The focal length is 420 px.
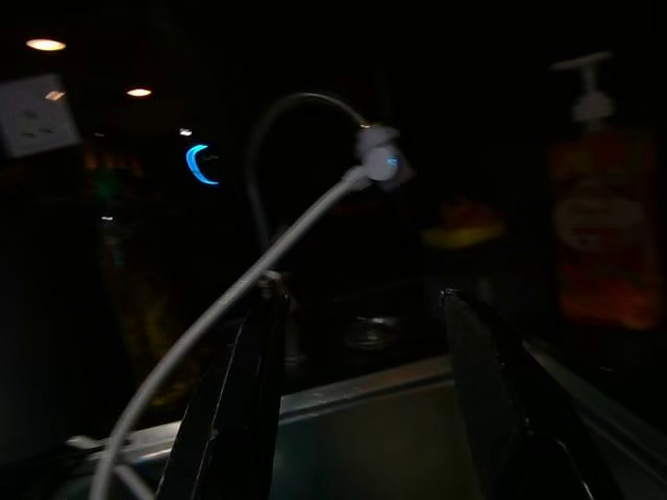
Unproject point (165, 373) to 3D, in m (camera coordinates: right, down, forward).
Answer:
(-0.144, 0.115, 0.365)

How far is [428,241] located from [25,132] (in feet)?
1.663

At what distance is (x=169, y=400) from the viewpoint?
19.56 inches

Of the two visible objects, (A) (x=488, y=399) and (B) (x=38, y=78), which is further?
(B) (x=38, y=78)

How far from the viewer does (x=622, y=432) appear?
329 mm

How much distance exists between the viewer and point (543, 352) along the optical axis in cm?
44.6

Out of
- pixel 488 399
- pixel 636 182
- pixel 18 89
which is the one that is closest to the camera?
pixel 488 399

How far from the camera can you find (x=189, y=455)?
0.201ft

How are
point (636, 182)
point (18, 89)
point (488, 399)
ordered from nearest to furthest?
point (488, 399) < point (636, 182) < point (18, 89)

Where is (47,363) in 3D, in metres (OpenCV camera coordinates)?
(-0.298, 0.129, 0.442)

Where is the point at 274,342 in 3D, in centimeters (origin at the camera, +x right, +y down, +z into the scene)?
(-1.2, 2.1, 8.6)

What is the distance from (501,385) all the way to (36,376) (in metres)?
0.505

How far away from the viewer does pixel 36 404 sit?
0.435m

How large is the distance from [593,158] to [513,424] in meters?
0.418

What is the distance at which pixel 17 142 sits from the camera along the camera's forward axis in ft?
1.673

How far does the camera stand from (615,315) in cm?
42.4

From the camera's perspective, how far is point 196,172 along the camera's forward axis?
0.531m

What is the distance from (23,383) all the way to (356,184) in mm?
390

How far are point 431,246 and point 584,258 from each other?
0.164 meters

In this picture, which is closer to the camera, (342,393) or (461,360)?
(461,360)

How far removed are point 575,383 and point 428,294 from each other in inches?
7.85

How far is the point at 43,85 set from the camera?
1.646ft

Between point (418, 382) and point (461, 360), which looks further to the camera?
point (418, 382)
